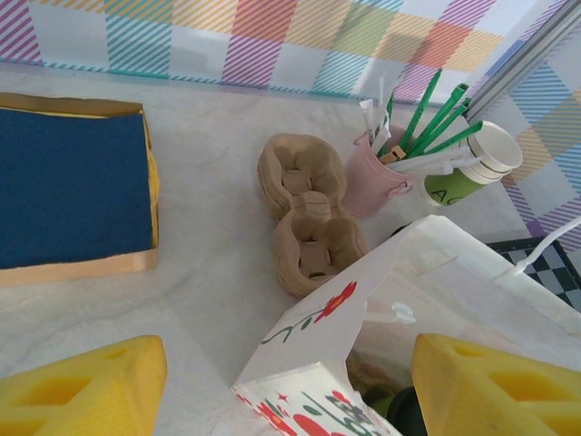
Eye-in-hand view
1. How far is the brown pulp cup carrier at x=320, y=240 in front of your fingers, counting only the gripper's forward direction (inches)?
13.0 in.
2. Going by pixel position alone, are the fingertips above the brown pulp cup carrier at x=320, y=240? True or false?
False.
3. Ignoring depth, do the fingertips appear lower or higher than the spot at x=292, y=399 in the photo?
Higher.
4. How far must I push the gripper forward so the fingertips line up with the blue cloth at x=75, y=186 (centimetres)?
30.2 cm.
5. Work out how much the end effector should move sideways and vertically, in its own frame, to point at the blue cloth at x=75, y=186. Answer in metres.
0.233 m left, then 0.068 m down.
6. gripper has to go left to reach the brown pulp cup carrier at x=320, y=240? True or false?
False.
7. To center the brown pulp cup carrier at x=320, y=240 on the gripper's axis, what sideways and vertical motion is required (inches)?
1.7 in right, then 6.0 in down.
